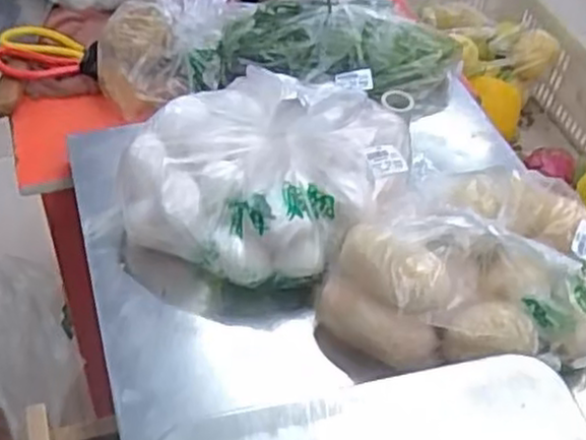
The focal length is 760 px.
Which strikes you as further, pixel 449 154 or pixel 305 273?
pixel 449 154

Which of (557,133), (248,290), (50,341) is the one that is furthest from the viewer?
(557,133)

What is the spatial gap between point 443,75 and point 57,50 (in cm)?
47.2

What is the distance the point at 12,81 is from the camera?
2.966ft

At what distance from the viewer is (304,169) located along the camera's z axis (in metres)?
0.696

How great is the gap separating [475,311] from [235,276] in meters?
0.199

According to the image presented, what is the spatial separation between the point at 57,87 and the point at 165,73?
0.143 m

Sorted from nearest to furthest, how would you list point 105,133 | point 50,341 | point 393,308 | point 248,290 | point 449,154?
point 393,308 → point 248,290 → point 105,133 → point 449,154 → point 50,341

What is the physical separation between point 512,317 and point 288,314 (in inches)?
7.74

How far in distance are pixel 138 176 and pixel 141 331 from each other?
13.8 cm

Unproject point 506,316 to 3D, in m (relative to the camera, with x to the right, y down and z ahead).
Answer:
(0.161, 0.073, 0.588)

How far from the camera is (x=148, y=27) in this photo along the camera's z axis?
0.869m

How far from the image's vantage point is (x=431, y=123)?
934 mm

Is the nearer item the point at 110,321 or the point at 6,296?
the point at 110,321

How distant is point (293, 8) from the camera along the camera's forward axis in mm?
913

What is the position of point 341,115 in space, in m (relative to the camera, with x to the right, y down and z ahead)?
(0.043, -0.093, 0.679)

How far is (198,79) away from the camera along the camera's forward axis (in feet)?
2.911

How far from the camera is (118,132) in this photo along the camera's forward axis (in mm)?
795

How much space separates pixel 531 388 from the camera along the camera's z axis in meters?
0.562

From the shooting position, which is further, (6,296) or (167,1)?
(6,296)

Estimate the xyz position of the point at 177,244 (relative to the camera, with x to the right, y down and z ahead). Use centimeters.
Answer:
(-10.4, 2.2, 68.2)

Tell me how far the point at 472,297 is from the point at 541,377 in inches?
3.06

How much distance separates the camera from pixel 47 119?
0.873 m
